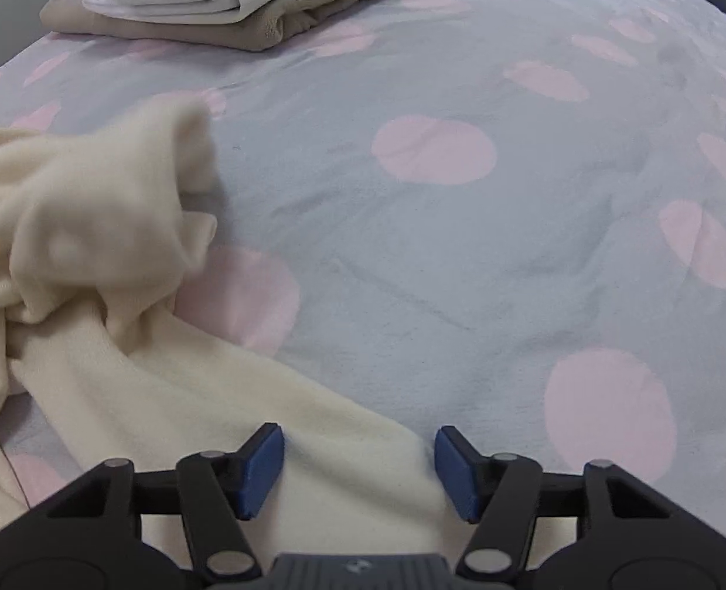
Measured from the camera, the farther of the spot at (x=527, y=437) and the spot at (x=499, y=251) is the spot at (x=499, y=251).
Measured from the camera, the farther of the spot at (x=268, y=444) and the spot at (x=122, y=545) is the spot at (x=268, y=444).
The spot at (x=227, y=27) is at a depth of 29.7 centimetres.
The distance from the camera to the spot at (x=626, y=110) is 29.3 centimetres.
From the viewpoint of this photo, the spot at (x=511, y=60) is 31.9 centimetres away.
